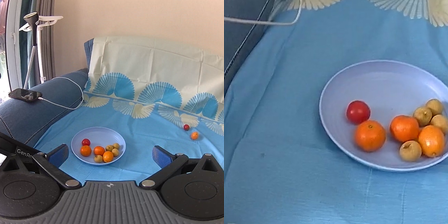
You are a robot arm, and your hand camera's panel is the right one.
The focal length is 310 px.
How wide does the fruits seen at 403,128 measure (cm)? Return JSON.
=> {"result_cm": 3.7}
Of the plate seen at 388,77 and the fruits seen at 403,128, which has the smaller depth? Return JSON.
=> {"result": "fruits"}
